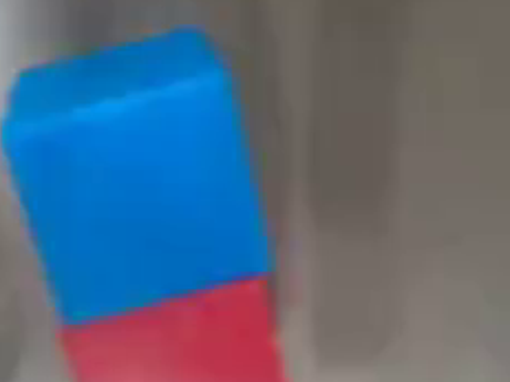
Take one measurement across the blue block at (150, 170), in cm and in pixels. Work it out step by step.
Actual span: about 3.4 cm
Endpoints: (26, 205), (245, 145)
Span in pixels = sqrt((245 - 26)^2 + (205 - 145)^2) = 227 px
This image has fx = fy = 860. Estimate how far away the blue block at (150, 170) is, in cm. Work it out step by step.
Depth = focal length * actual span / span in pixels = 860 * 3.4 / 227 = 12.9 cm
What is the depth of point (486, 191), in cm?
17.6
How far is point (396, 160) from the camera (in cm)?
17.2
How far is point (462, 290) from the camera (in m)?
0.18
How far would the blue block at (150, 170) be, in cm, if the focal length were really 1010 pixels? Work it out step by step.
Depth = focal length * actual span / span in pixels = 1010 * 3.4 / 227 = 15.1 cm
